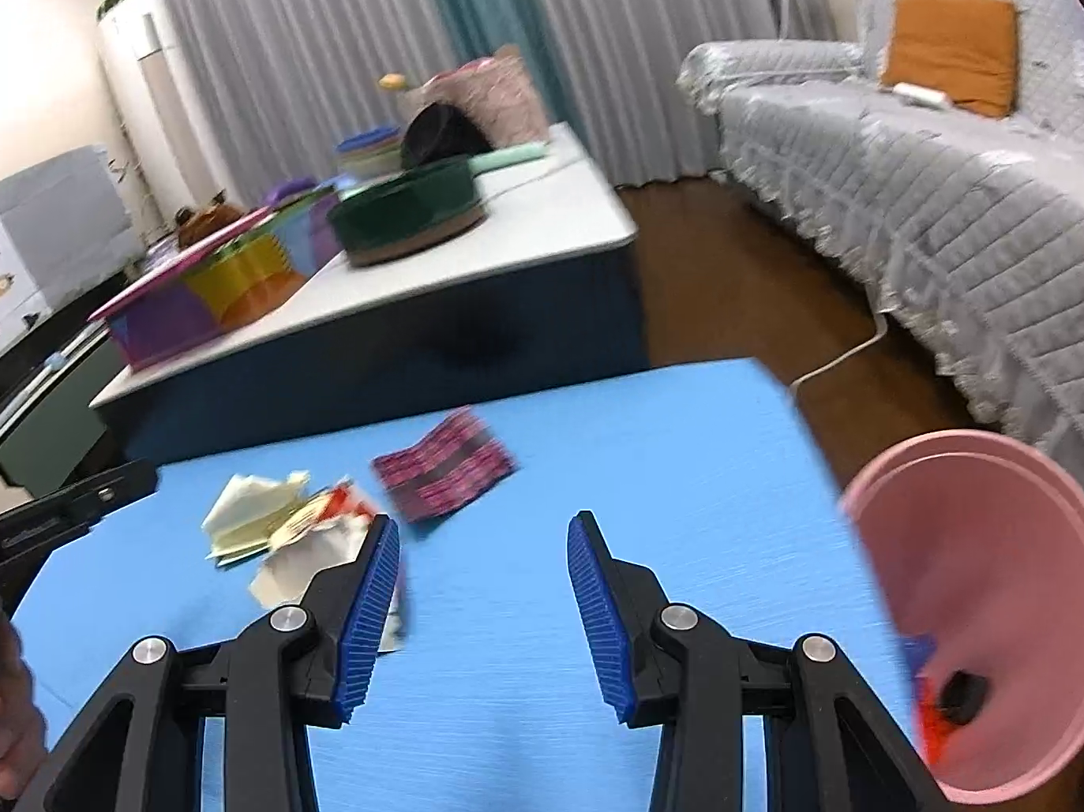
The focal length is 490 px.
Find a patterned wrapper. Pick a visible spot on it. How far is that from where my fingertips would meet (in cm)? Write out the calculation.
Where the fingertips would meet: at (485, 544), depth ≈ 12.9 cm
Patterned wrapper: at (443, 473), depth ≈ 29.1 cm
Forward = object depth − fingertip depth = 29.1 − 12.9 = 16.2 cm
Right of the fingertips ≈ -2.4 cm
Down from the fingertips ≈ 0.2 cm
Total distance = √(forward² + right² + down²) = √(16.2² + (-2.4)² + 0.2²) = 16.4 cm
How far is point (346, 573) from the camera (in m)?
0.093
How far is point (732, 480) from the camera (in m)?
0.232
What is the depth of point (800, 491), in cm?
20.9
